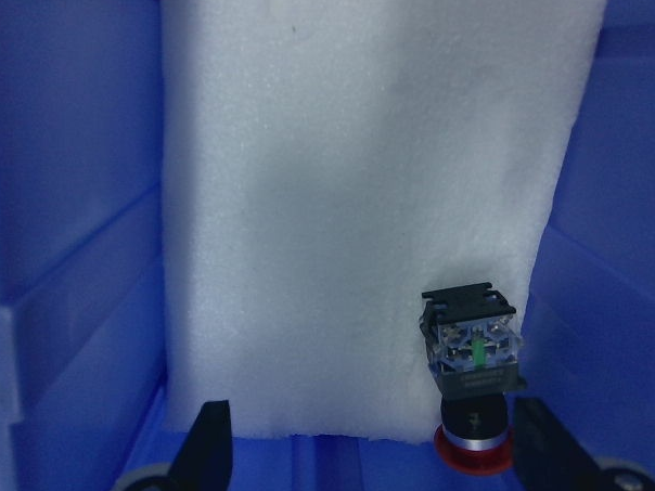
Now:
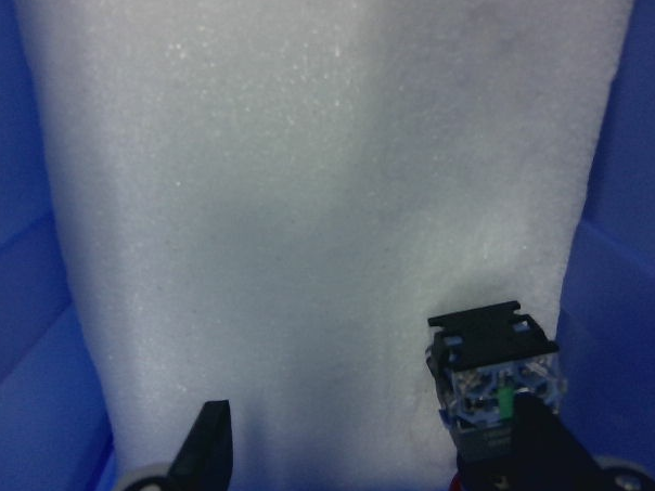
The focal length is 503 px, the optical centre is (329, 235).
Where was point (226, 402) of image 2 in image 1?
on the gripper
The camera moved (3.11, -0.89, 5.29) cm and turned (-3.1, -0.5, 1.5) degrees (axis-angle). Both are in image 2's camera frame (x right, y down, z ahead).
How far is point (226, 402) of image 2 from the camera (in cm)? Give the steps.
Same point in image 1: it moves with the camera, so can't triangulate
Depth ~ 14.8 cm
